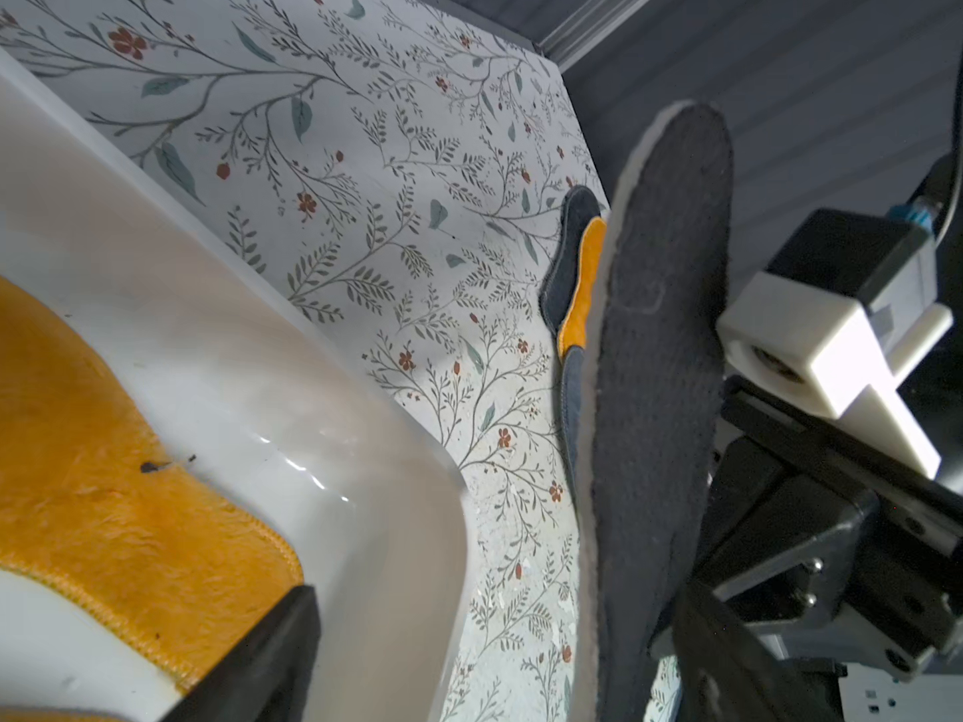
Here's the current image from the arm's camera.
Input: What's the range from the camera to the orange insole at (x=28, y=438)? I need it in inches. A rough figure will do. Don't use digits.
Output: six inches
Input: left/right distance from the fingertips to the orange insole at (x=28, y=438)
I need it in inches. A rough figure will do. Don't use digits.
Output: six inches left
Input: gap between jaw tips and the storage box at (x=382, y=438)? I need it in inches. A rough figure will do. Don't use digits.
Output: five inches
